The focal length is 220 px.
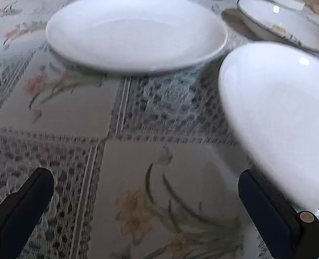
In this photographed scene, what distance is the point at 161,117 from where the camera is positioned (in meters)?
0.170

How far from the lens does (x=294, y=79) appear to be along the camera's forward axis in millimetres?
208

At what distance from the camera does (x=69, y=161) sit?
0.138 m

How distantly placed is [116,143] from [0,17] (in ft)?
1.142

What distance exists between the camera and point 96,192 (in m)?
0.128

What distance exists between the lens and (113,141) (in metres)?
0.152

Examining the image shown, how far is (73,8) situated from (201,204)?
265 mm

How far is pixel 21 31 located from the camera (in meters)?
0.243

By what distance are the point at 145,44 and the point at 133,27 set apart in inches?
1.85

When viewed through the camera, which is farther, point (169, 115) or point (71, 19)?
point (71, 19)

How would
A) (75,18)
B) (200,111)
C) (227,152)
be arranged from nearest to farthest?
(227,152) < (200,111) < (75,18)

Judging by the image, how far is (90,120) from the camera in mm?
162

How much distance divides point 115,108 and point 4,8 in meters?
0.367

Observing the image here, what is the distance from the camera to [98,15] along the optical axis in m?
0.253

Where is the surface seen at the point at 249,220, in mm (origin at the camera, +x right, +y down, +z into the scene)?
(58, 60, 124)

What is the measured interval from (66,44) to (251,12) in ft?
0.979

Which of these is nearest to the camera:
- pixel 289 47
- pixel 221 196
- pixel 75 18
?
pixel 221 196

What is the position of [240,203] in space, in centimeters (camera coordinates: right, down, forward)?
(5.4, 4.9, 13.2)

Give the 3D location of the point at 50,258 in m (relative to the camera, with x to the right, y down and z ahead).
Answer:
(-0.060, 0.077, 0.098)

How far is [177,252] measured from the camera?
111 millimetres

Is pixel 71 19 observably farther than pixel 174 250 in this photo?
Yes

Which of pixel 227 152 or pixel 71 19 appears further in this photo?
pixel 71 19

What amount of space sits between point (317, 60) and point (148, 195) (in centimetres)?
24.7
